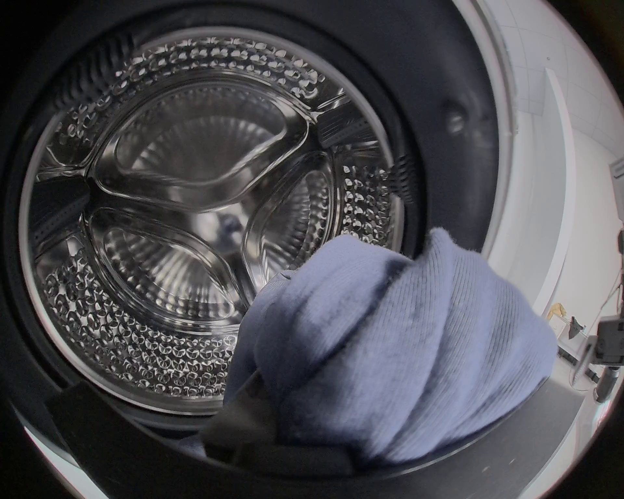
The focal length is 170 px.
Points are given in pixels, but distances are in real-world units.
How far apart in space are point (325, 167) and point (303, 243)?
0.591 ft

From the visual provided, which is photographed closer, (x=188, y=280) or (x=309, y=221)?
(x=188, y=280)

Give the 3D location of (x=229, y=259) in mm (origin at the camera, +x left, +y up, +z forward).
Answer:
(149, -19, 287)

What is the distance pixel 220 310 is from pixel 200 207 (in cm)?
21.5

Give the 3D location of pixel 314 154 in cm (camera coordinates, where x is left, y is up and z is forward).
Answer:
(-0.6, 19.0, 31.2)

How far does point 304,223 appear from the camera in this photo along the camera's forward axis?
1.257 ft

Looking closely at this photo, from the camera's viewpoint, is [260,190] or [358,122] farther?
[260,190]

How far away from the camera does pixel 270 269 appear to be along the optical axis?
1.138ft

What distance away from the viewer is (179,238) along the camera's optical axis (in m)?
0.234

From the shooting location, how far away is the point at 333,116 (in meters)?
0.225

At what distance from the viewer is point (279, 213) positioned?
1.047ft

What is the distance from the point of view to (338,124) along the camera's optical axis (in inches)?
8.83

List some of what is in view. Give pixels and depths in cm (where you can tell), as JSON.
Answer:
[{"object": "bunched cloth", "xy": [402, 351]}, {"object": "steel drum", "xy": [182, 195], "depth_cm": 21.5}]

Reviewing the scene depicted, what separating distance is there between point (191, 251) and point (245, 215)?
11.3 cm

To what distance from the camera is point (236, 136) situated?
0.228 metres

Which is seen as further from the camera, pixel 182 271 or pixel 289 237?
pixel 289 237

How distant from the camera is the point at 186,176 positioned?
0.688ft

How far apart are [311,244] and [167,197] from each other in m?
0.309
